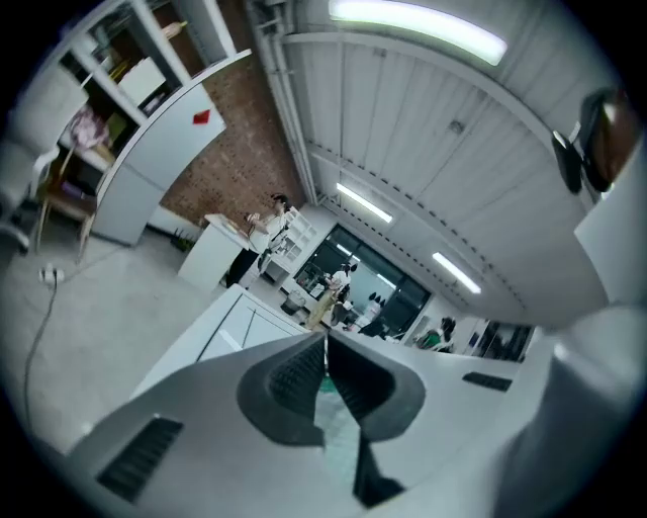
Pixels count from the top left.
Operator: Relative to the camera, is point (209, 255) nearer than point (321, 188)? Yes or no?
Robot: Yes
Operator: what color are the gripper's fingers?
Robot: black
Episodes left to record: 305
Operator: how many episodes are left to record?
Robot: 305 episodes
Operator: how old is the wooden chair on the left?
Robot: can't tell from a photo
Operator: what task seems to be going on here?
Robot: The gripper seems to be holding or handling a translucent, greenish item between its fingers.
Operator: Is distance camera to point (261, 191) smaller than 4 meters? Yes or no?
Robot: Yes
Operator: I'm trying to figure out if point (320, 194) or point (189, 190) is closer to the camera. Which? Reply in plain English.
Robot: Between point (320, 194) and point (189, 190), the one closer to the camera is point (189, 190).
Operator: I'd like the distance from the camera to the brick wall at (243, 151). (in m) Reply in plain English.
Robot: The brick wall at (243, 151) is at a depth of 1.89 meters.
